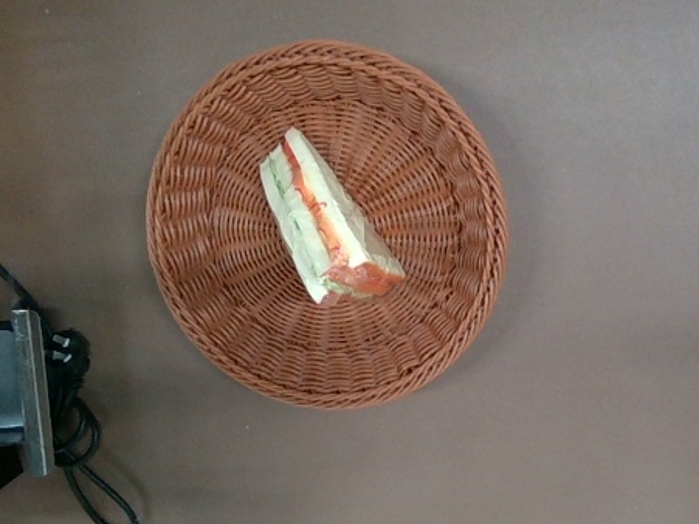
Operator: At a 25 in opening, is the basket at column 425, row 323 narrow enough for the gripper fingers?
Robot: yes
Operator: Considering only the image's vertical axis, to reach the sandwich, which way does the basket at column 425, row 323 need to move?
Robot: up
